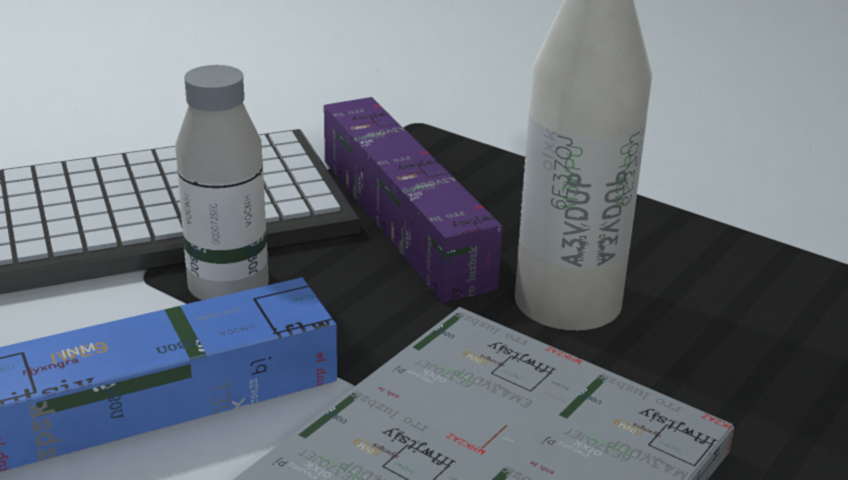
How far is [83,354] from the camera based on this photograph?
0.55 metres

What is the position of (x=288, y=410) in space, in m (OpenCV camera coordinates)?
(-0.066, 0.083, 0.579)

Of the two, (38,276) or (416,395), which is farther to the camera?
(38,276)

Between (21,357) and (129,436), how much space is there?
0.06m

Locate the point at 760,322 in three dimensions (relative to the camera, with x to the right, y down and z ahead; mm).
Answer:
(185, 45, 652)

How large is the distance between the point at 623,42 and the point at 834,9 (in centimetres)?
61.4

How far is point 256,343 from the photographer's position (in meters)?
0.56

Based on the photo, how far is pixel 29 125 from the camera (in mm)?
845

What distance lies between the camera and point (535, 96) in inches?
23.37

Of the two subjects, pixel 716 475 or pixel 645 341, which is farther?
pixel 645 341

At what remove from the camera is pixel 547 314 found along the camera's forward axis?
64.1cm

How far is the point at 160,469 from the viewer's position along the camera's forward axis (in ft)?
1.77

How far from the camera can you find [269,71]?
94.0cm

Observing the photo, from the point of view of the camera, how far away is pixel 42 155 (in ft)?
2.64

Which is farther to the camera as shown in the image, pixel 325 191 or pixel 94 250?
pixel 325 191

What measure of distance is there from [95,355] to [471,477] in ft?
0.60

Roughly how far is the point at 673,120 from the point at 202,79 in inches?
15.96

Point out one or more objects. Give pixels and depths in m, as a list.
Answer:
- bottle (221, 186): 0.617 m
